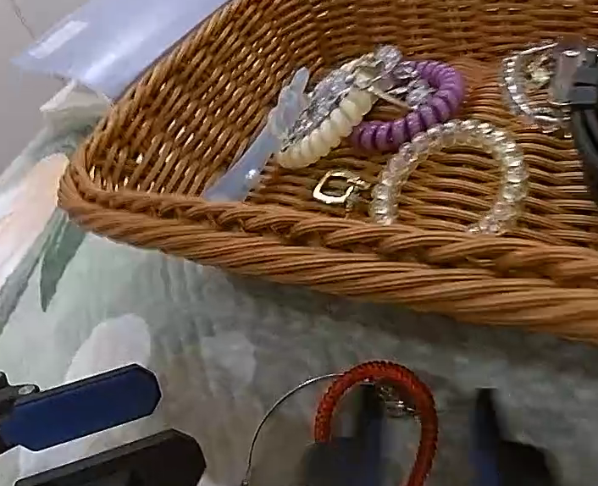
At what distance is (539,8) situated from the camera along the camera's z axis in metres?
0.189

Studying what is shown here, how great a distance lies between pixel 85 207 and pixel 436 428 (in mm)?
122

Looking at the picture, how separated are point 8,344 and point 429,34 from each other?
0.885 ft

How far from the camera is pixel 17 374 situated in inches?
9.17

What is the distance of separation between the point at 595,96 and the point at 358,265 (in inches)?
3.37

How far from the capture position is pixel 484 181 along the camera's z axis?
0.148 meters

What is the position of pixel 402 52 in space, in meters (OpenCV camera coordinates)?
(0.047, -0.093, 0.238)

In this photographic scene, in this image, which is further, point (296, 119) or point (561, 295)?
point (296, 119)

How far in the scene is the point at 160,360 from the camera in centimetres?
19.2

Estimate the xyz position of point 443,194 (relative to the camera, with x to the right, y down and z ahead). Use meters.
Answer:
(0.043, -0.015, 0.152)

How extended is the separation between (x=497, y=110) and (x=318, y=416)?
0.389 ft

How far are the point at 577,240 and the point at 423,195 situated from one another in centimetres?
4.9

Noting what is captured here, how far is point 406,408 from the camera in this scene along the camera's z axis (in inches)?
5.26

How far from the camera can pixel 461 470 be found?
11.8 cm

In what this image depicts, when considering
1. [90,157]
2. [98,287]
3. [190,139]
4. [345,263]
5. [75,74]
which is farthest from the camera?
[75,74]

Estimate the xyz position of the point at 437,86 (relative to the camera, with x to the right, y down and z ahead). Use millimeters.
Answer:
(49, -58, 180)

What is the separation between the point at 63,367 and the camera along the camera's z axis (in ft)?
0.710

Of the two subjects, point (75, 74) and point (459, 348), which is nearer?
point (459, 348)

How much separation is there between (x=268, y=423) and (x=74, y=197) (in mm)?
97

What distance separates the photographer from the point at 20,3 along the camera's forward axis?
989 mm

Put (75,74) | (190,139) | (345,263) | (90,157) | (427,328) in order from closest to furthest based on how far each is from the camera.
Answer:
(345,263) < (427,328) < (90,157) < (190,139) < (75,74)

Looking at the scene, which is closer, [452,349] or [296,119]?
[452,349]

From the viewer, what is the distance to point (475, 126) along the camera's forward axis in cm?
15.4
